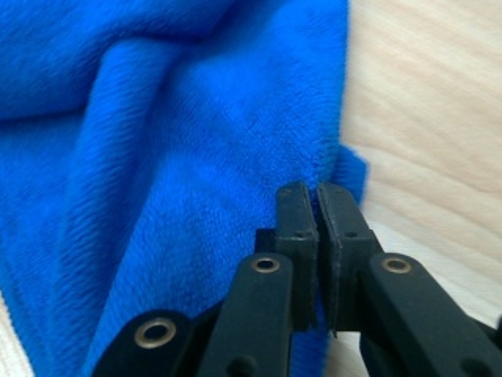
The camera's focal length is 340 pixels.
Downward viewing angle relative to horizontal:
61°
